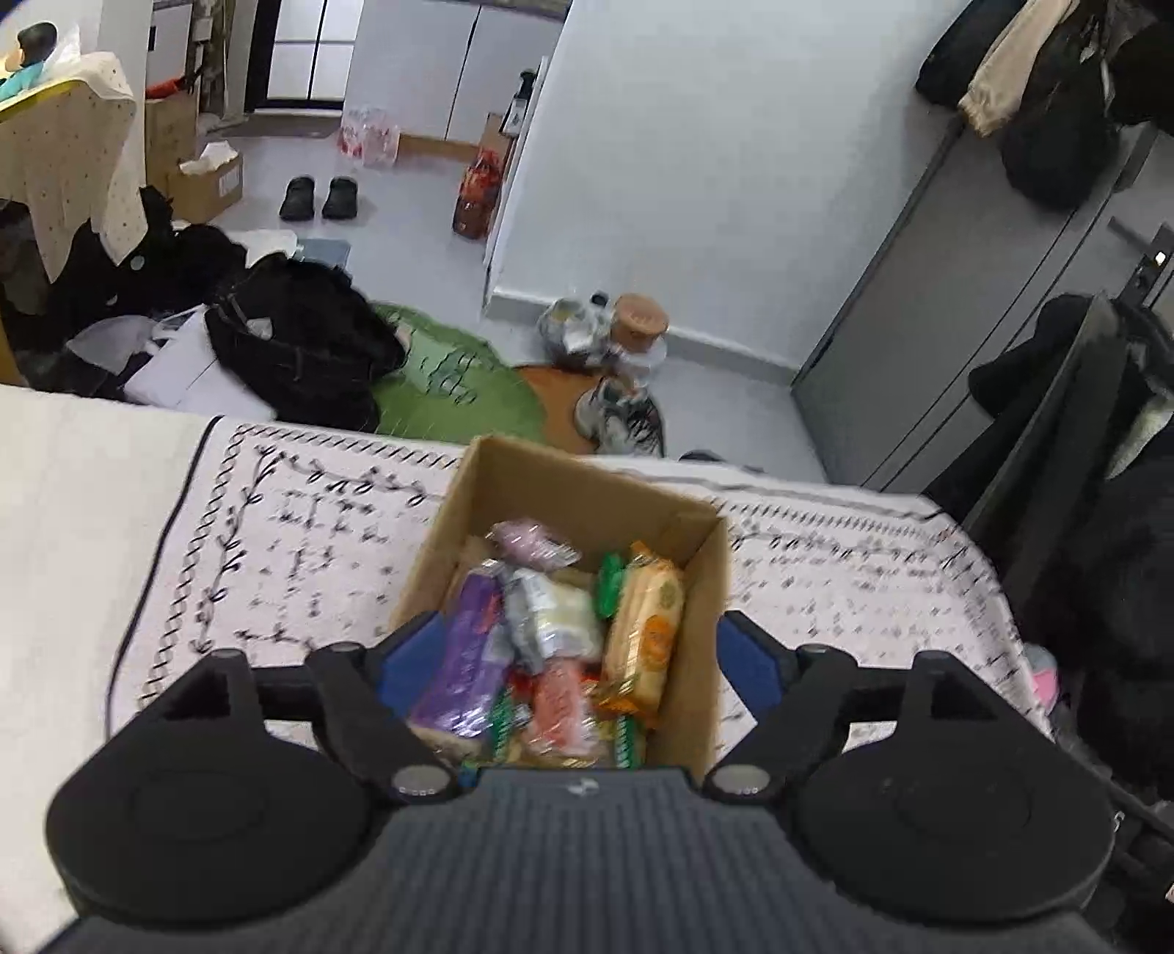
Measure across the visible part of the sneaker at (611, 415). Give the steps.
Actual size ≈ 18.3 cm
Opposite edges: (574, 414), (661, 418)
Size in pixels = √((661 − 574)² + (418 − 414)²) = 87 px
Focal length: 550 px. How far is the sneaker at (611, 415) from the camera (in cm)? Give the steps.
Depth = focal length × actual size / size in pixels = 550 × 18.3 / 87 = 115.7 cm
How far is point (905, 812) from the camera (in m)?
0.047
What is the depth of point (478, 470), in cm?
32.0
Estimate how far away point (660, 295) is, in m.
1.333
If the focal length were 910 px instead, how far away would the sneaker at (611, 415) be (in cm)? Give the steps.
Depth = focal length × actual size / size in pixels = 910 × 18.3 / 87 = 191.4 cm
